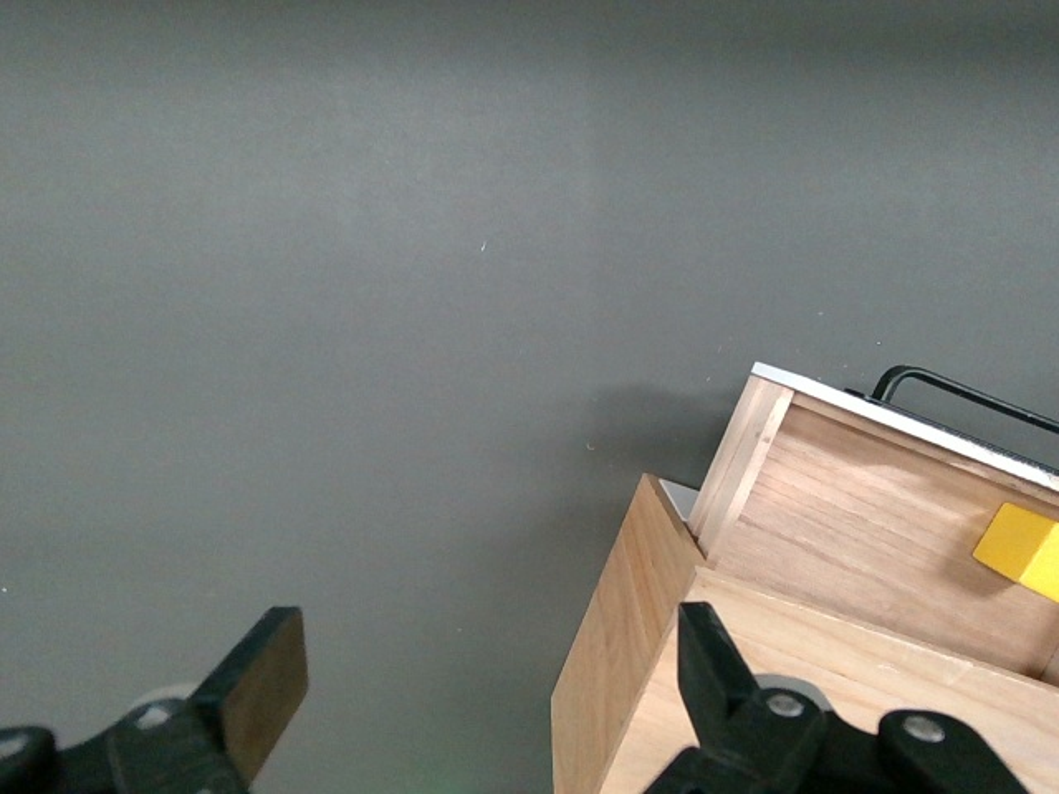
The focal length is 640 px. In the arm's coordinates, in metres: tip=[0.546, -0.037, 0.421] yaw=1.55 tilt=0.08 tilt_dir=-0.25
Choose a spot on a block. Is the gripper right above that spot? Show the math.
Block: pixel (1020, 541)
Where the gripper would land: (532, 392)
Offset right in the image ≈ 0.342 m
Offset up in the image ≈ -0.088 m
Image right, in the arm's axes = (cos(yaw), sin(yaw)) = (cos(1.55), sin(1.55)) = (0.021, 1.000)
Image up, in the arm's axes = (-sin(yaw), cos(yaw)) = (-1.000, 0.021)
Move = offset right × image right + offset up × image up = 0.342 × (0.021, 1.000) + (-0.088) × (-1.000, 0.021) = (0.095, 0.340) m
Goal = tip + move = (0.546, -0.037) + (0.095, 0.340) = (0.641, 0.303) m
Distance to move = √(0.095² + 0.340²) = 0.353 m
Lined up (within 0.02 m)? 0.353 ≥ 0.02, so no
